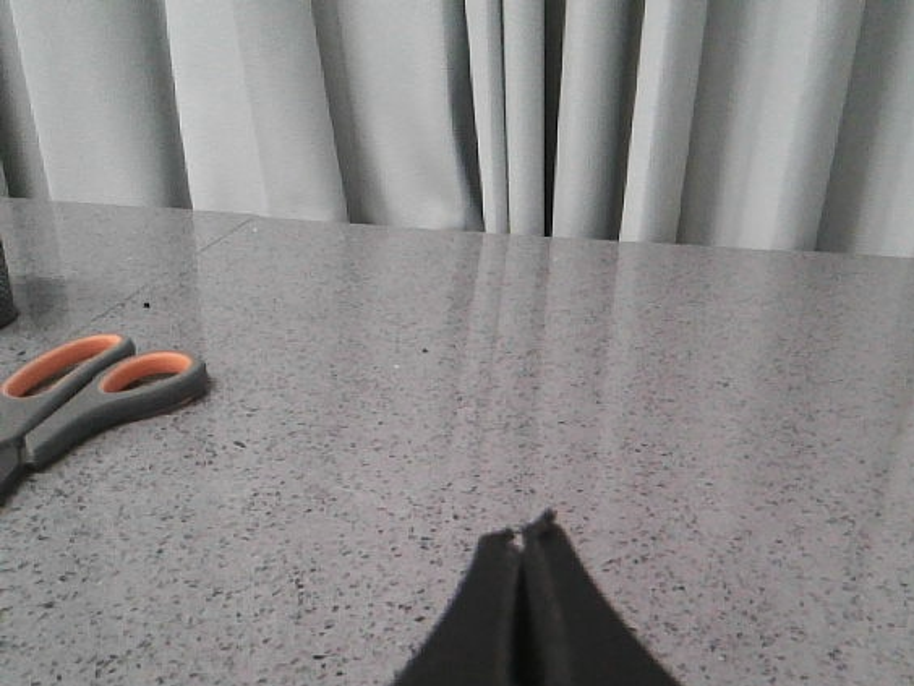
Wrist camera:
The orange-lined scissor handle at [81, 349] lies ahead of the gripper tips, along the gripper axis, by 26cm.
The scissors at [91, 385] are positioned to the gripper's left.
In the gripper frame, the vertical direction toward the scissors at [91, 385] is down.
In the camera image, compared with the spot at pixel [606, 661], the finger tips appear higher.
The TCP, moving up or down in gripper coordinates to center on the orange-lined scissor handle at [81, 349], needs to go 5cm down.
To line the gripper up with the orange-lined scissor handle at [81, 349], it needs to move 21cm left.
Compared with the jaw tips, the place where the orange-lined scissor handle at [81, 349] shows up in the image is higher.
